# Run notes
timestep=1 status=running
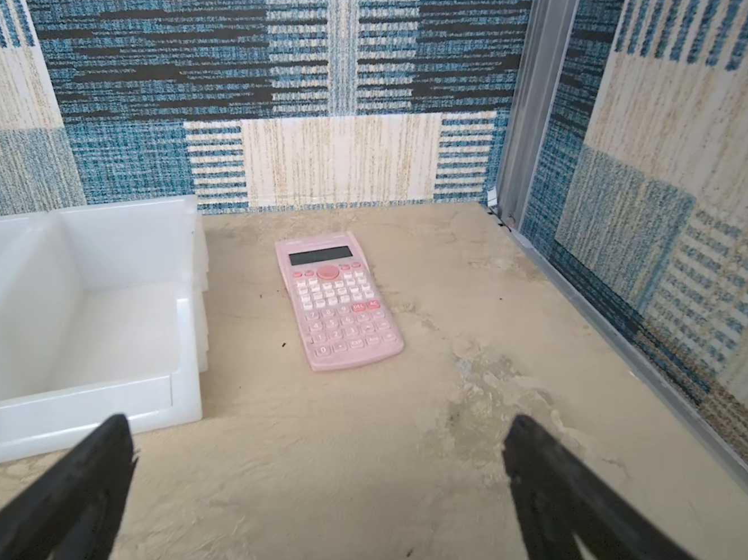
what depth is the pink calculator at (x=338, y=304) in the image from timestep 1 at Estimated at 0.315 metres.
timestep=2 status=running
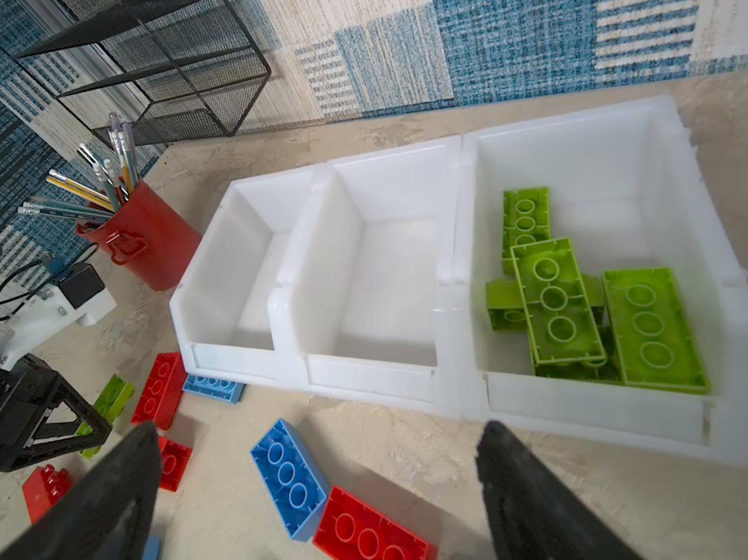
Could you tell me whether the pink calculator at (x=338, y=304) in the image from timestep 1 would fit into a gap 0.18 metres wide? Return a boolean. True
